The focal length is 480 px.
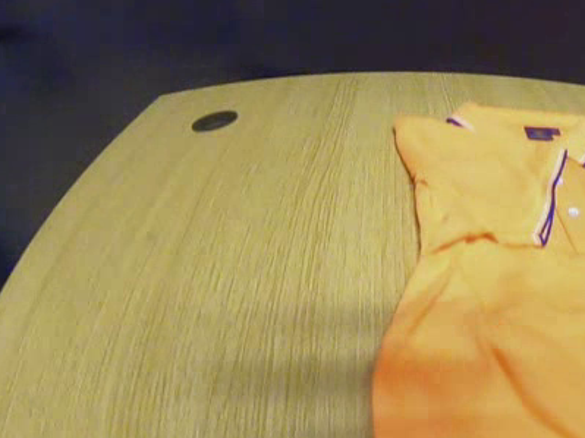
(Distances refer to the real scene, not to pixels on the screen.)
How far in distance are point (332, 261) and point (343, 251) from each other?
0.045 feet

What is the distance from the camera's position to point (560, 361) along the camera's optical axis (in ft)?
0.715

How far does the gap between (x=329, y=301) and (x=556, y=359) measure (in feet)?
0.498

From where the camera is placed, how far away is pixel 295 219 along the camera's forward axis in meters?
0.390

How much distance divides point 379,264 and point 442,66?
1.522 feet

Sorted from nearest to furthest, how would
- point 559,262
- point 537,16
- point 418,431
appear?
point 418,431 < point 559,262 < point 537,16

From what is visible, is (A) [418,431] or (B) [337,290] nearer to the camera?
(A) [418,431]

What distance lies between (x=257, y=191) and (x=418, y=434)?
11.53 inches

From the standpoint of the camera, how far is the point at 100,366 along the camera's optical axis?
1.001ft

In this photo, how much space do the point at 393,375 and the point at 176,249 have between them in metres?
0.227

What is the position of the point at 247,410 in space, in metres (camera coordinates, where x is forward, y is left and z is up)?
(0.248, 0.032, -0.118)

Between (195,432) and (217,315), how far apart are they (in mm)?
94

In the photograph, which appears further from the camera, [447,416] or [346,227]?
[346,227]

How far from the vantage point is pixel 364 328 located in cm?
28.0

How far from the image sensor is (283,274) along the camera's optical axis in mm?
336

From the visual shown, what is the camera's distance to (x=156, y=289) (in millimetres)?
356

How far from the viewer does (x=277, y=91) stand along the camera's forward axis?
0.654m

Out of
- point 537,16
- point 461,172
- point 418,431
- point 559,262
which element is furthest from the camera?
point 537,16

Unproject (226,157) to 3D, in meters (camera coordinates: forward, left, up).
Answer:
(0.508, 0.075, 0.077)

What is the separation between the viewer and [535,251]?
0.302 m

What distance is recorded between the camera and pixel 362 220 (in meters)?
0.373

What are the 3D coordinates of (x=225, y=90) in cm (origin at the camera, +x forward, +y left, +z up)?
(70.9, 12.1, 22.7)

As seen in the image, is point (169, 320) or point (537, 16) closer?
point (169, 320)
